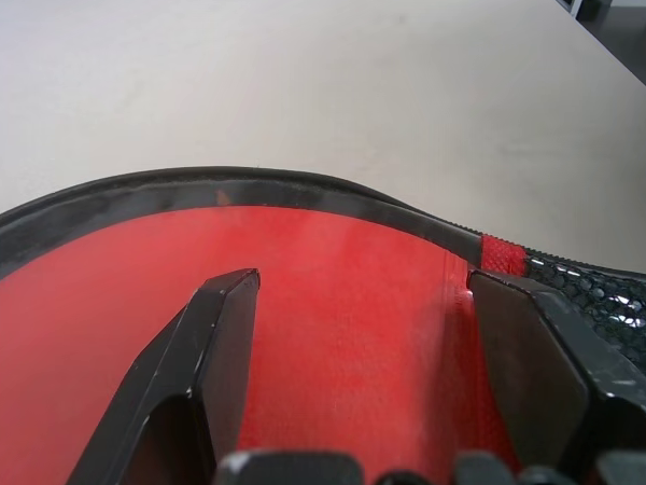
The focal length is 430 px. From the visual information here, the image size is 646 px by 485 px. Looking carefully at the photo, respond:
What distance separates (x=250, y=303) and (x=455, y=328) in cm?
5.2

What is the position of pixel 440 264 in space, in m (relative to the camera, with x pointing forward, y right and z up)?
(0.118, 0.033, -0.006)

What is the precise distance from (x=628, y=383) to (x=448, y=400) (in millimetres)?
41

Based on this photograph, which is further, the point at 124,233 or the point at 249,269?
the point at 124,233

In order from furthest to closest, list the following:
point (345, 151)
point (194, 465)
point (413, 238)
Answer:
point (345, 151)
point (413, 238)
point (194, 465)

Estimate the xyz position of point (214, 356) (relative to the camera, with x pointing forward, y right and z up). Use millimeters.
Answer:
(66, -17, -18)

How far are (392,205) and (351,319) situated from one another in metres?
0.047

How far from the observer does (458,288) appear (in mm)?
112

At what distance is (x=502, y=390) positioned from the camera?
3.28 inches

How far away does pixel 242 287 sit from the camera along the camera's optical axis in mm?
87

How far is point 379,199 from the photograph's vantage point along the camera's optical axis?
0.141m

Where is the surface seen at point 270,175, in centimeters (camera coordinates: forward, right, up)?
(15.4, -1.9, 2.5)

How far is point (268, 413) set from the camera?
9.3cm

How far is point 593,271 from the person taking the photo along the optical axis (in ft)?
0.346

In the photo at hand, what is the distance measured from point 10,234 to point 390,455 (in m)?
0.136

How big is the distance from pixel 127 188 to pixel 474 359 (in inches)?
4.97

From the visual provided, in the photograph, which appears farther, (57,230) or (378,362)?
(57,230)

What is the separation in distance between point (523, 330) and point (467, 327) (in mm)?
28

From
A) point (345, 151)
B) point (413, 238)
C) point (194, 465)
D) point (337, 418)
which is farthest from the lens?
point (345, 151)

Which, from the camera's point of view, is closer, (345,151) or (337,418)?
(337,418)

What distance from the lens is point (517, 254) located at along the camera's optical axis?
0.115m

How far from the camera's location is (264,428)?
9.1cm

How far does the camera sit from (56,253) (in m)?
0.132
